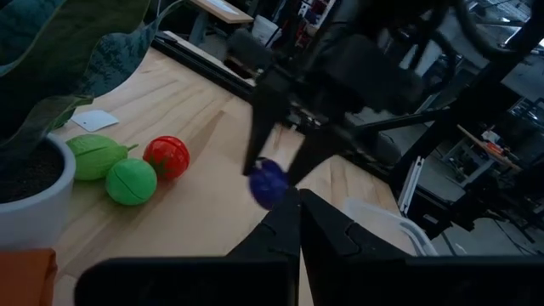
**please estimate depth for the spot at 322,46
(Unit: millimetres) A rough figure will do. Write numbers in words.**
two hundred thirty-two millimetres

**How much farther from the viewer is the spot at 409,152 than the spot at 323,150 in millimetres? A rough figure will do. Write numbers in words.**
four hundred seventy-four millimetres

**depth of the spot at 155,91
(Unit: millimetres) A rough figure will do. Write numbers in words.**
five hundred fifteen millimetres

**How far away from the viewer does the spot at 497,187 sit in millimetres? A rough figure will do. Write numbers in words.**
seven hundred twenty-two millimetres

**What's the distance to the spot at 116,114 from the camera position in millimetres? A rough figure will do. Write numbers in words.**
four hundred seven millimetres

